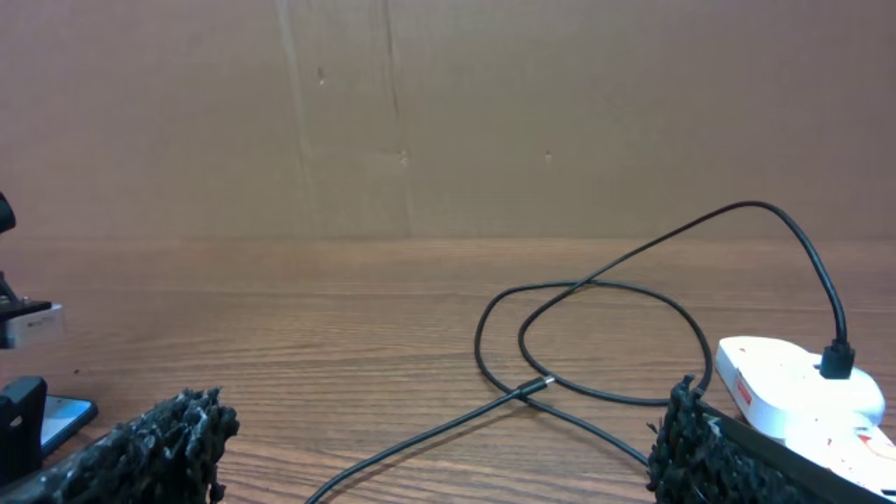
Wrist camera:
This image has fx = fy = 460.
Is the strip of image to the left of the phone narrower than the strip to its right?
=> yes
Which edge should a side-to-side scan start from, left or right, if the phone is meant to come after the connector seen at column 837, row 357?
=> right
In the camera's view, shifting the gripper which way, right or left, would widen the sideways gap to the connector?
=> left
